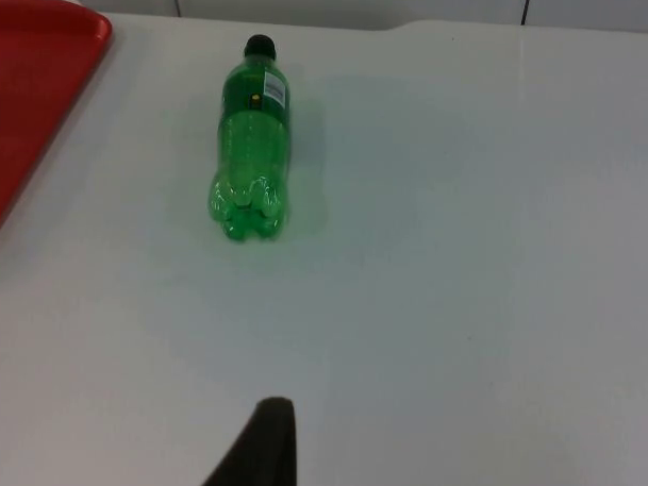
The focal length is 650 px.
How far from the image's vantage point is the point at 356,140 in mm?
602

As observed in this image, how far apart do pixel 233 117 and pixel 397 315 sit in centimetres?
21.5

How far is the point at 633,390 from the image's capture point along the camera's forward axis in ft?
1.38

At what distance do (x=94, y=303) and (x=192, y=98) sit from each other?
257mm

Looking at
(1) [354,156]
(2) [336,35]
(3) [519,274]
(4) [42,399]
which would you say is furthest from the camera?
(2) [336,35]

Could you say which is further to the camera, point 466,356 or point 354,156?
point 354,156

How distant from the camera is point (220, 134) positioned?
0.55m

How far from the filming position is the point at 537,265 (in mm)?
496

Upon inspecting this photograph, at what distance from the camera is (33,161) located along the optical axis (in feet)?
1.92

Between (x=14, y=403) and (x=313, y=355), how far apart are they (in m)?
0.20

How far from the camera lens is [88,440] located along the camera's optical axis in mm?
410

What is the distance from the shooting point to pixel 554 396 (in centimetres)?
42.1

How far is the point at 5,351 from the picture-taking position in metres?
0.46

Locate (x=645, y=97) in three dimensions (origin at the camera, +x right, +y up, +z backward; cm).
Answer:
(30.7, 13.9, -63.2)

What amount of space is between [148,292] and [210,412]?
116 millimetres

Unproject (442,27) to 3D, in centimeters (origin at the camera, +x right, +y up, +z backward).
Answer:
(13.0, 23.8, -72.8)

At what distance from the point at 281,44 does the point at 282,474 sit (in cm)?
67.6

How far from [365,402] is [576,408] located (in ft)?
0.44

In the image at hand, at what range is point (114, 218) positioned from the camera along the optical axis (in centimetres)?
54.3

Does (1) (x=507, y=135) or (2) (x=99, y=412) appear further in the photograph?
(1) (x=507, y=135)

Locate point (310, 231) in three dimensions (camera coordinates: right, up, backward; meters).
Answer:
(-0.011, 0.010, -0.527)

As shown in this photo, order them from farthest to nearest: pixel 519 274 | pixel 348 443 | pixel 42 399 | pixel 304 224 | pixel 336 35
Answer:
pixel 336 35, pixel 304 224, pixel 519 274, pixel 42 399, pixel 348 443

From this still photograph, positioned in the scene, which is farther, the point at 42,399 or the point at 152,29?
the point at 152,29
